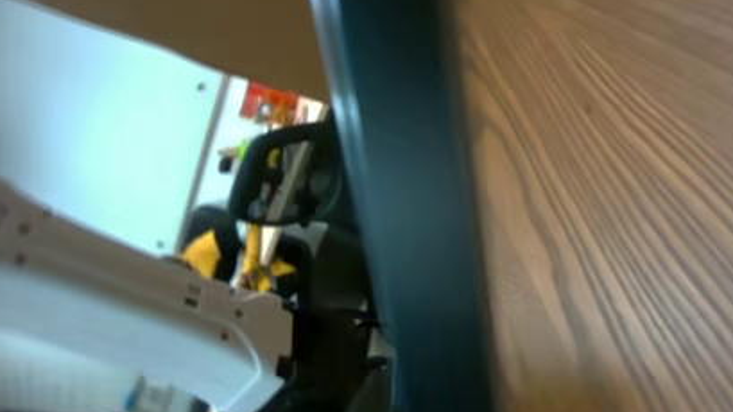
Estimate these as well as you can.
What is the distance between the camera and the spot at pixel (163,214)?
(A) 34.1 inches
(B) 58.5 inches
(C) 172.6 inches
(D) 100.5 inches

(D)

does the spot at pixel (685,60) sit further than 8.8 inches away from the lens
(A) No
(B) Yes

(B)

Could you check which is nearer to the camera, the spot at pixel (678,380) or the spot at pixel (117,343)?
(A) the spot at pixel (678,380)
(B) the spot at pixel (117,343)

(A)

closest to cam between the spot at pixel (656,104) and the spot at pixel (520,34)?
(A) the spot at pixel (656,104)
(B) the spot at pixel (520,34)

(A)

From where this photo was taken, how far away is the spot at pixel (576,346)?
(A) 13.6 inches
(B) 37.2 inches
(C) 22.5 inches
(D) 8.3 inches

(A)

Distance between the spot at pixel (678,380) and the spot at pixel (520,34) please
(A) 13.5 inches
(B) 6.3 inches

(A)

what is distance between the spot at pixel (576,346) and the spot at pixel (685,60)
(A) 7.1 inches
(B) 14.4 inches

(A)

